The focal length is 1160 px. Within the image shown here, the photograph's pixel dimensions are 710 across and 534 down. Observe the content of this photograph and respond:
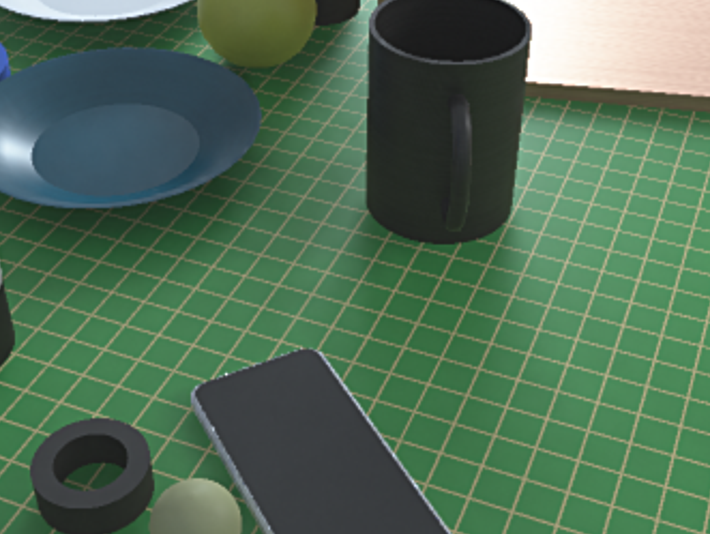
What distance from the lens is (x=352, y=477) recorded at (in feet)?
1.678

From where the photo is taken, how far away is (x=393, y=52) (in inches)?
23.22

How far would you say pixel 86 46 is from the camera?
0.824 m

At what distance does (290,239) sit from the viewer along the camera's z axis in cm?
65.5

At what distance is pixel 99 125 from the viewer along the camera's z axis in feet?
2.416

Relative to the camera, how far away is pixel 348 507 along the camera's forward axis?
49.9 centimetres

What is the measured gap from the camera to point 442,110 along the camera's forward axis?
1.958ft

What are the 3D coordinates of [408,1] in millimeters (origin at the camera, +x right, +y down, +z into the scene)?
(30, -147, 642)

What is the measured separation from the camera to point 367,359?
0.581 m

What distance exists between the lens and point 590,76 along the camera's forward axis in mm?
775
